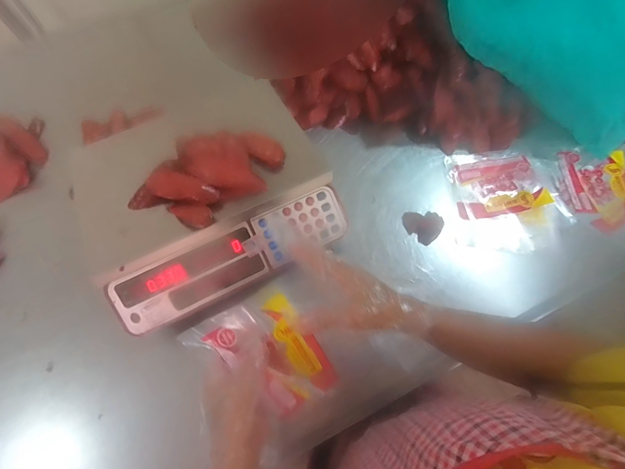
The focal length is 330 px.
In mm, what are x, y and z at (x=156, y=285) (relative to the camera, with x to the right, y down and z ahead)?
(-218, 71, 456)

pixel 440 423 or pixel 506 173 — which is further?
pixel 506 173

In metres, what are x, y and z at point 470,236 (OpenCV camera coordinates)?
(0.270, 0.003, 0.560)

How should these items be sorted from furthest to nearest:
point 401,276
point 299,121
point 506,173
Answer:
point 299,121 → point 506,173 → point 401,276

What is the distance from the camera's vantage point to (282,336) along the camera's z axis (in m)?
0.361

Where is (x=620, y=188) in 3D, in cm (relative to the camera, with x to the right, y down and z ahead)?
(57.1, -8.6, 60.7)

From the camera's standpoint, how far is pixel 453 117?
0.607 metres

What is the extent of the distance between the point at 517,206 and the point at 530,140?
6.44 inches

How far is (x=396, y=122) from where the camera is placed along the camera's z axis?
647 mm

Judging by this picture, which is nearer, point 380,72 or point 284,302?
point 284,302

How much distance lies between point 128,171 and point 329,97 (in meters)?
0.386

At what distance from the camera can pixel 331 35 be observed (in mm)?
632

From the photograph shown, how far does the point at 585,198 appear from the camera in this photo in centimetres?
59.2

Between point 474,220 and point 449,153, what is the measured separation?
15.2 cm

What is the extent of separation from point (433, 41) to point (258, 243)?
1.491ft

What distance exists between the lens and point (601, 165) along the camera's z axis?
0.626 meters

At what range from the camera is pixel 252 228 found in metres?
0.472

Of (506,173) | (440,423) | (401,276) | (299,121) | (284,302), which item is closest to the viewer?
(440,423)

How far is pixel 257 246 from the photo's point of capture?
478 mm

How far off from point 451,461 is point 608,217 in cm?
57.6

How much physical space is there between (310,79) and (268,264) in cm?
36.9

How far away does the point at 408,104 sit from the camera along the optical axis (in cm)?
62.1

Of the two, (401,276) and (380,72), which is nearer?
(401,276)
